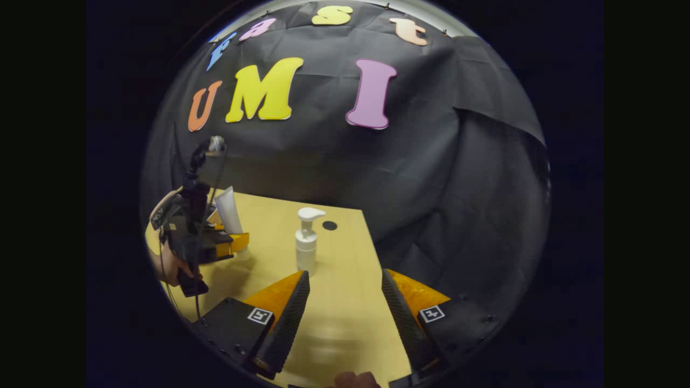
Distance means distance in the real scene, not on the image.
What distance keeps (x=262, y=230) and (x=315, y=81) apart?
2.173 feet

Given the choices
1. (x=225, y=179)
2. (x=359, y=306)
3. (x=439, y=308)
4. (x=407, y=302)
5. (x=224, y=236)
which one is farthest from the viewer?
(x=225, y=179)

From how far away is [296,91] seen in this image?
0.530m

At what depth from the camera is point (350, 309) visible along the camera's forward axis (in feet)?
1.130

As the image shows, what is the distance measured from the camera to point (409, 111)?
0.592 meters

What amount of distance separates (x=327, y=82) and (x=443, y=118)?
53.6 centimetres

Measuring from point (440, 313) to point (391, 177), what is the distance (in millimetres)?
745

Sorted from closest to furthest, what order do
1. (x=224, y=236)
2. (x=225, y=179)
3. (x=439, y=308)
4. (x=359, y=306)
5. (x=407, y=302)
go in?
(x=439, y=308), (x=407, y=302), (x=224, y=236), (x=359, y=306), (x=225, y=179)

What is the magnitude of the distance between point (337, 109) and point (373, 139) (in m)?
0.199

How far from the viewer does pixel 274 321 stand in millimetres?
68

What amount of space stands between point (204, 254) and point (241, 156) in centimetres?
66.5

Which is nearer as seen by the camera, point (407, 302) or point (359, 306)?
point (407, 302)

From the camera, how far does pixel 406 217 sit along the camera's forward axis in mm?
857

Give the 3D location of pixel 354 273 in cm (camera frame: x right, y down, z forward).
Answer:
(4.1, 19.6, 45.7)

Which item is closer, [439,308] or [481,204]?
[439,308]

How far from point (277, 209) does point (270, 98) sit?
0.531 m

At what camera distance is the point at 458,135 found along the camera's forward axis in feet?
2.106

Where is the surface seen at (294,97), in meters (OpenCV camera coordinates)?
(-0.175, -0.498, 0.543)

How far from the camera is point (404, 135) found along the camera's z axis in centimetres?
64.8

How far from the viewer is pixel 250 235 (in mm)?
517

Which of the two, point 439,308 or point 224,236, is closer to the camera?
point 439,308

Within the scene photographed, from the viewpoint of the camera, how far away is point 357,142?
66.0 cm

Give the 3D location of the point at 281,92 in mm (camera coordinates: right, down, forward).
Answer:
(-231, -531, 530)
